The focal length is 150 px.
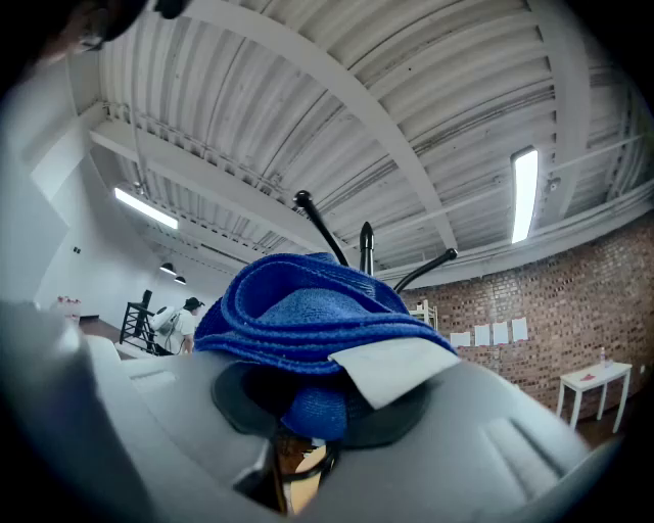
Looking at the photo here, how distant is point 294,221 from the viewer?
190.8 centimetres

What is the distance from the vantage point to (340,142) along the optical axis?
3.550 ft

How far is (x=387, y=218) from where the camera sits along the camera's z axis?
181.1 centimetres

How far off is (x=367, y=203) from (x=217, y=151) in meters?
1.703

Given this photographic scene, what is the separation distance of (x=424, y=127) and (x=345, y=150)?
65.0cm

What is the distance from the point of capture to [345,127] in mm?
961

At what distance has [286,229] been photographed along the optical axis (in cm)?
181.4

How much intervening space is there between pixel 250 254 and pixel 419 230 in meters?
3.221

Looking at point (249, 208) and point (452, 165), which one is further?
point (249, 208)

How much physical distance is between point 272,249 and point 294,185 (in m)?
1.812

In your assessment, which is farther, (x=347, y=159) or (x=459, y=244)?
(x=459, y=244)

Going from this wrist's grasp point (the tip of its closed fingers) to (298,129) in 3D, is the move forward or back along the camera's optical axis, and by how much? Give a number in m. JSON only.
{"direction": "forward", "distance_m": 0.903}

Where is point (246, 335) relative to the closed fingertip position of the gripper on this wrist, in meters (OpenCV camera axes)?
(-0.032, -0.015, -0.041)

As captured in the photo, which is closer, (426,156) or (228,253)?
(426,156)

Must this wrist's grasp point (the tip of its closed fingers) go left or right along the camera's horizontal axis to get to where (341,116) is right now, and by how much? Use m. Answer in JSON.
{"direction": "right", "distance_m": 0.122}

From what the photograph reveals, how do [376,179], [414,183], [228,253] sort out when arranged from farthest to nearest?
[228,253]
[376,179]
[414,183]

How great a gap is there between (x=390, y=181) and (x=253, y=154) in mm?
1340

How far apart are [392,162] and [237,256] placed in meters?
3.243

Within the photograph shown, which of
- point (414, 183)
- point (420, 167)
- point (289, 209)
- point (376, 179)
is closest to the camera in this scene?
point (420, 167)

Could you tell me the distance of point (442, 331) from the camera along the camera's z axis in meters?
1.749

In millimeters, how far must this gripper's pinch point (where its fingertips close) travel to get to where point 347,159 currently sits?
1457

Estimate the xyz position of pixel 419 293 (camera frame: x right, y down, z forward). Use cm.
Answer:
(151.6, 57.8, 225.4)

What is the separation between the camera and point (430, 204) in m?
1.197

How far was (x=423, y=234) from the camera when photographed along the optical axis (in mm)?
1952

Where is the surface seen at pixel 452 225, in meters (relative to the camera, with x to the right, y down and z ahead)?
(1.637, -0.428, 1.658)

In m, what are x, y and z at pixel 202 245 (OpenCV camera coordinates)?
(-2.620, -0.266, 2.773)

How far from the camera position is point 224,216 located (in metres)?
2.200
